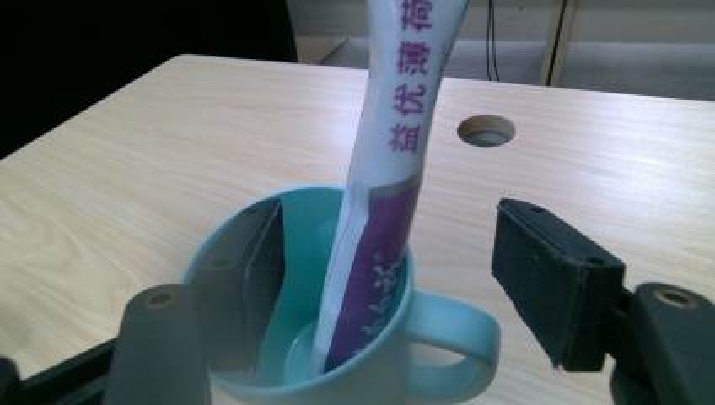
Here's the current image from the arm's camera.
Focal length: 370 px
Find the real distance, not the image one, between the surface at [31, 237] and the surface at [292, 130]. Measure in centimetres. Tell me briefly.
=> Estimated: 27.1 centimetres.
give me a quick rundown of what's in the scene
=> A teal mug with a handle sits on a light wood-grain table, with a white and purple tube standing in it. Two dark gripper fingers are in the foreground, one on either side of the view. Behind the mug there's a round hole in the tabletop, and a couple of thin dark cables hang in the background.
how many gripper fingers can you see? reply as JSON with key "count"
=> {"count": 2}
I need the depth offset of the surface at [292, 130] relative to the mug at [397, 373], please. Measure in centimetres. Tell me briefly.
=> About 26.0 centimetres.
Could you estimate how far the surface at [697, 32] is from the camera in centimetres? Tell me briefly.
=> Around 108.2 centimetres.
Please report the distance between the lens and the surface at [75, 181]. Measure in centimetres. Tell me briefly.
=> The depth is 40.7 centimetres.
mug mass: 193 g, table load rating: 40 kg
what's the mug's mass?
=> 193 g
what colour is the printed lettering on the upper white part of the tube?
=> purple
